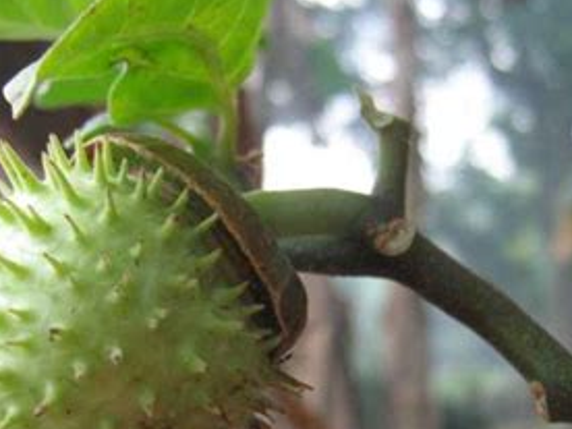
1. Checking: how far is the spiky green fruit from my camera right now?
161 mm.
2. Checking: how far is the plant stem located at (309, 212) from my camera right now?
174 mm.
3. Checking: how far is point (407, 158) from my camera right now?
176 mm.
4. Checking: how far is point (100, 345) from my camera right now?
161 mm.
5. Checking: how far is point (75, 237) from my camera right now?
164 mm.
